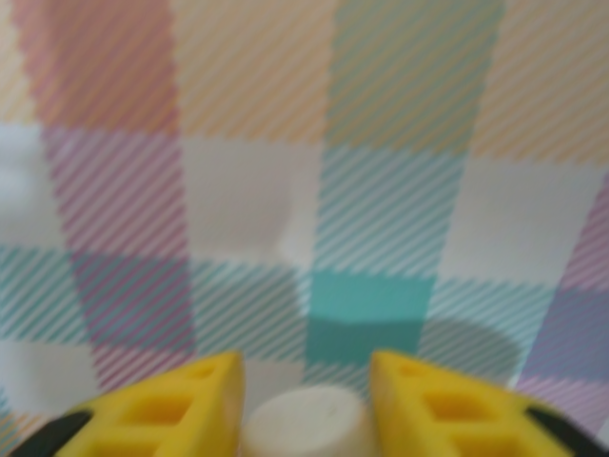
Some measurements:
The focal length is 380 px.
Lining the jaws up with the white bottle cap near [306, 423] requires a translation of 0.0 centimeters right and 0.5 centimeters down.
